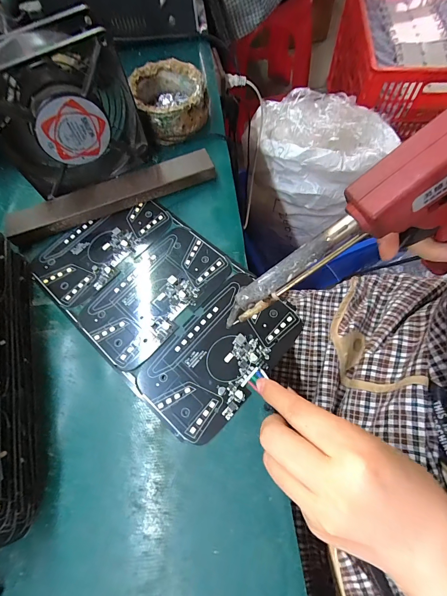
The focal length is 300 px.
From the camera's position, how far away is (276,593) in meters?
0.183

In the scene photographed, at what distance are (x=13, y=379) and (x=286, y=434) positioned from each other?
0.208 metres

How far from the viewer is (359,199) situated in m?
0.154

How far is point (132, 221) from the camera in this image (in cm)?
29.4

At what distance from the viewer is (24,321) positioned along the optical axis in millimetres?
257

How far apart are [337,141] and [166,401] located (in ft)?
2.259

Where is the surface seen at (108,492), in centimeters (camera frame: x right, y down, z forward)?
(-8.1, 13.8, 21.1)

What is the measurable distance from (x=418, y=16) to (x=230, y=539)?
1.928 meters

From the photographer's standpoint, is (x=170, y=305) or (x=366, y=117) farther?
(x=366, y=117)

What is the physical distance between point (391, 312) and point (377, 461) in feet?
0.721

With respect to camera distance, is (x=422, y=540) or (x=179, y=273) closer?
(x=422, y=540)

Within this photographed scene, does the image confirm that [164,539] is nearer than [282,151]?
Yes

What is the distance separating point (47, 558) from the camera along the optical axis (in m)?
0.197

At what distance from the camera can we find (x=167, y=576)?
0.623 feet

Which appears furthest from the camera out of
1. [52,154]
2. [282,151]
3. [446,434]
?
[282,151]

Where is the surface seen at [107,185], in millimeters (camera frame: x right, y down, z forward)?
(-116, -112, 296)

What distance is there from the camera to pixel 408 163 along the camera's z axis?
0.145 m

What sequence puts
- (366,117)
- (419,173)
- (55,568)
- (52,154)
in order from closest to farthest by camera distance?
(419,173)
(55,568)
(52,154)
(366,117)

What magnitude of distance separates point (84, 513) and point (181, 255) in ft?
0.691

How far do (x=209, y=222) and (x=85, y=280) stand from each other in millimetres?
129

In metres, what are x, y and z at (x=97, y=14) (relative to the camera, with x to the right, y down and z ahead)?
(-0.153, -0.347, 0.362)

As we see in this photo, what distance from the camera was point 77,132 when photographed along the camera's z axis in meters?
0.261

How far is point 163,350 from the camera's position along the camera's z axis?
0.792 feet
